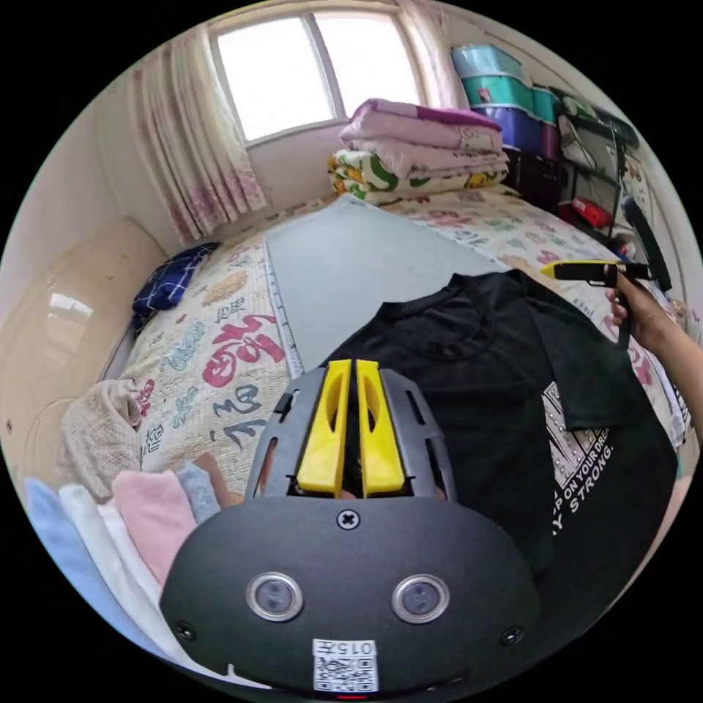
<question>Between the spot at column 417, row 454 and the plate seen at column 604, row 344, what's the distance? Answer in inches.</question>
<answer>I'd need a view that shows the plate, and this one doesn't.</answer>
